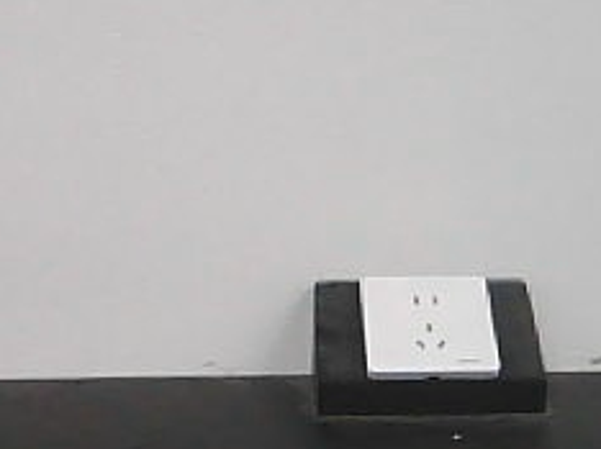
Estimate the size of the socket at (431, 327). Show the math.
Actual span: about 8.6 cm
Opposite edges: (364, 330), (495, 326)
Apparent span = sqrt((495 - 364)^2 + (330 - 326)^2) = 131 px
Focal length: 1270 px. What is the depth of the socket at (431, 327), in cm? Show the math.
Distance = focal length * actual span / apparent span = 1270 * 8.6 / 131 = 83.4 cm
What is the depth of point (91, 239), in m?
0.855
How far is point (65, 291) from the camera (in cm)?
86.4
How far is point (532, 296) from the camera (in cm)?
88.5
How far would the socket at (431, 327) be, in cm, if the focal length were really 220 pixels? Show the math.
Distance = focal length * actual span / apparent span = 220 * 8.6 / 131 = 14.4 cm
